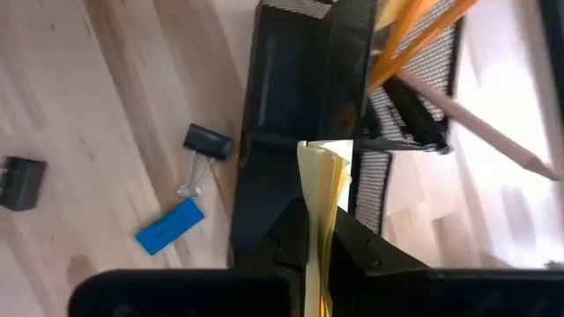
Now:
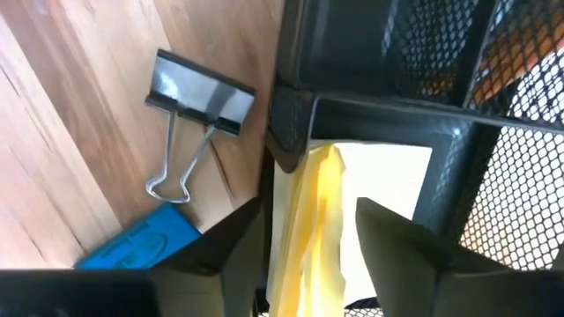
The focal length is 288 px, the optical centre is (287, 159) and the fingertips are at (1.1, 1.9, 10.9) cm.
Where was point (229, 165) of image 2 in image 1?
[219, 178]
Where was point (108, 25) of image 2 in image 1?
[167, 113]
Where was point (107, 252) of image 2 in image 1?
[154, 226]
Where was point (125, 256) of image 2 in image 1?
[164, 228]
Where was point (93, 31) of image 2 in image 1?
[160, 116]
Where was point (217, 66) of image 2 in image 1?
[215, 130]
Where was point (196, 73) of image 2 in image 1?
[206, 133]
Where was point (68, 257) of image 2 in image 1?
[132, 232]
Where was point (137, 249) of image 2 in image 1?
[170, 224]
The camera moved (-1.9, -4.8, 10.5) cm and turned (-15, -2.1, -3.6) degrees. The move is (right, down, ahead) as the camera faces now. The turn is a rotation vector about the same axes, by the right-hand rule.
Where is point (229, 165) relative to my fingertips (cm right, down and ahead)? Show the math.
Same point in image 1: (219, 178)
Lens distortion: small
Without the rotation = (219, 178) rotated by (15, 2.1, 3.6) degrees = (230, 98)
Parallax in y = 98 - 165 = -67 px
Pixels from centre = 98 - 159 = -61 px
Depth = (focal length * move down - pixels from centre * move ahead) / parallax = (288 * (-4.8) - (-61) * 10.5) / (-67) = (-1382.4 - (-640.5)) / (-67) = -741.9 / (-67) = 11.1 cm
Right of the camera = (x - centre x) * depth / focal length = (229 - 287) * 11.1 / 288 = -2.2 cm
Down from the camera = (y - centre y) * depth / focal length = (165 - 159) * 11.1 / 288 = 0.2 cm
Offset = (right, down, depth) - fingertips = (-2.2, 0.2, 11.1) - (1.1, 1.9, 10.9) = (-3.3, -1.7, 0.2) cm
Is that point where the fingertips would close? maybe
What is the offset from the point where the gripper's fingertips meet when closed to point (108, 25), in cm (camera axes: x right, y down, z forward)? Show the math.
Same point in image 1: (167, 113)
Lens distortion: small
Without the rotation = (167, 113) rotated by (15, 2.1, 3.6) degrees = (176, 24)
Parallax in x = 176 - 108 = 68 px
Pixels from centre = 176 - 287 = -111 px
Depth = (focal length * move right - pixels from centre * move ahead) / parallax = (288 * (-1.9) - (-111) * 10.5) / 68 = (-547.2 - (-1165.5)) / 68 = 618.3 / 68 = 9.1 cm
Right of the camera = (x - centre x) * depth / focal length = (108 - 287) * 9.1 / 288 = -5.7 cm
Down from the camera = (y - centre y) * depth / focal length = (25 - 159) * 9.1 / 288 = -4.2 cm
Offset = (right, down, depth) - fingertips = (-5.7, -4.2, 9.1) - (1.1, 1.9, 10.9) = (-6.8, -6.1, -1.8) cm
Is that point where the fingertips would close? no
